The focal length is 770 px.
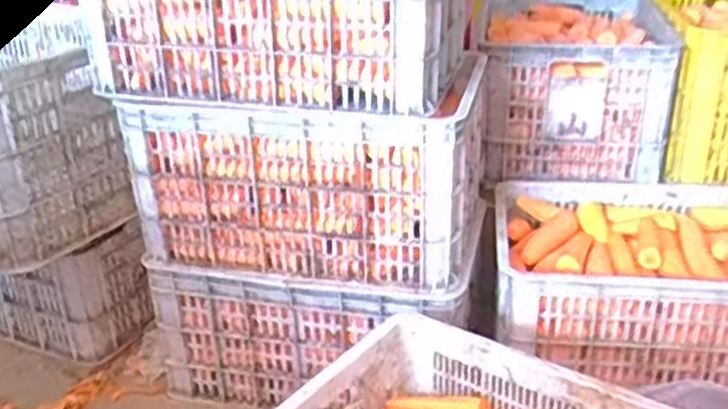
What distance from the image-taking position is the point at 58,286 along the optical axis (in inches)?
54.26

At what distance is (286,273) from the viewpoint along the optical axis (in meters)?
1.174

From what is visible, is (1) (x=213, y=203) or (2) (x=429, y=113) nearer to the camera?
(2) (x=429, y=113)

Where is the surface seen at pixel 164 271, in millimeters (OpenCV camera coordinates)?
(-315, 106, 1218)

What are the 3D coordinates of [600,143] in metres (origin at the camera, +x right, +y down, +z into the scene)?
(0.428, -0.110, 1.393)

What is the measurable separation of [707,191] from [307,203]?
736 millimetres

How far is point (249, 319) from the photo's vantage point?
1.230 meters

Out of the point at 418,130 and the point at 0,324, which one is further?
the point at 0,324

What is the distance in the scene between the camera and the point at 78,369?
1.432 m

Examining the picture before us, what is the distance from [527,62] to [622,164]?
0.266 m

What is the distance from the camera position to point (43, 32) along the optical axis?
158.5 cm

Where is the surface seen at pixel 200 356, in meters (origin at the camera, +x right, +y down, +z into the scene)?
(-0.275, 0.255, 1.292)

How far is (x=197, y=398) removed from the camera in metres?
1.329

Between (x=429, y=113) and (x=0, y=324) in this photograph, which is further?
(x=0, y=324)

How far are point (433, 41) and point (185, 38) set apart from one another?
33.4 cm

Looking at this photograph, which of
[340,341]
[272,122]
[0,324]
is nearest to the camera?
[272,122]

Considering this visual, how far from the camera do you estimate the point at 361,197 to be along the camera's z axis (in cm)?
107.4

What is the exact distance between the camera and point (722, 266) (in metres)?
1.241

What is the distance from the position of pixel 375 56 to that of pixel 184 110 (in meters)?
0.296

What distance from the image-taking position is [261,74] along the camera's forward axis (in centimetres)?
103.1

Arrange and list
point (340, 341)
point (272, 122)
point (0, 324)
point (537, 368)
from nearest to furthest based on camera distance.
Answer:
point (537, 368) → point (272, 122) → point (340, 341) → point (0, 324)

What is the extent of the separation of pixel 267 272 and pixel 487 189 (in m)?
0.460

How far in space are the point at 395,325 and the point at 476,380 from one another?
133mm
